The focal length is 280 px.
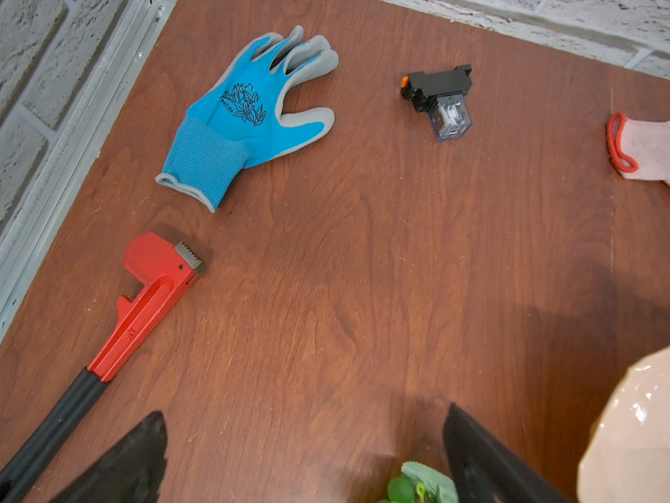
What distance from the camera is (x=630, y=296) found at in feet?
0.98

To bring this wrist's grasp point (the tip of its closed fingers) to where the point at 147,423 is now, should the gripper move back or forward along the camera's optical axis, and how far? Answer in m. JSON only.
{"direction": "back", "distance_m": 0.018}

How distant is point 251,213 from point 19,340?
221mm

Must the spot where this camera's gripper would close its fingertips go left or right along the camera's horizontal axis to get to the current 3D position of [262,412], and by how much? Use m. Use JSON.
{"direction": "left", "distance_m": 0.051}

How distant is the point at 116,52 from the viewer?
335 millimetres

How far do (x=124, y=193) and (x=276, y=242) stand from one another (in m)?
0.16

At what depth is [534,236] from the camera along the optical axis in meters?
0.30

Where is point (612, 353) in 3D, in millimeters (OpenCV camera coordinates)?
(250, 87, 280)

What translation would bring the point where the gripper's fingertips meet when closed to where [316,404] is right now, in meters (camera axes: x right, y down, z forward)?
(-0.007, 0.067, 0.138)

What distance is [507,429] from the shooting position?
24.8cm

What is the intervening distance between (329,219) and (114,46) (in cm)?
35.3

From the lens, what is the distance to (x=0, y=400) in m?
0.20

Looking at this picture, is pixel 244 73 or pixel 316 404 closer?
pixel 316 404

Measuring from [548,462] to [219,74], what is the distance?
1.530 ft

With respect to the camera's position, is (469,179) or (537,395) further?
(469,179)

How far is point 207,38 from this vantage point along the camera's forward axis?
32.1 centimetres

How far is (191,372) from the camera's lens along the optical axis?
0.22m

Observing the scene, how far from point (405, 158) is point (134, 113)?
291 millimetres

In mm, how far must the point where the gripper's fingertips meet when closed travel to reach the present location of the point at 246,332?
162

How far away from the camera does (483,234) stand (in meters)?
0.30

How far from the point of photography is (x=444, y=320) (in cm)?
26.7

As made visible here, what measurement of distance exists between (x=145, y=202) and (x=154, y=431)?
0.24 m

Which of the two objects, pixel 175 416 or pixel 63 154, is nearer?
pixel 175 416

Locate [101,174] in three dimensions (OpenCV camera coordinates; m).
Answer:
(-0.232, -0.072, 0.259)

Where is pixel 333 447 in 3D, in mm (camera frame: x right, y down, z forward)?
(-3, 148, 225)
